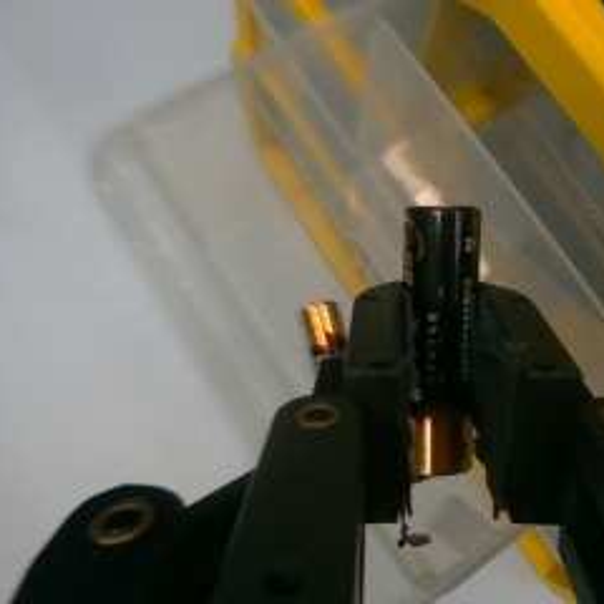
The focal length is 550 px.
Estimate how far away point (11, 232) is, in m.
0.40
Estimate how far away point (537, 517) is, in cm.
8.0
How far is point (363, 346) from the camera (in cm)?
8.4
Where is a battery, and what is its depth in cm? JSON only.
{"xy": [441, 230], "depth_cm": 9.7}
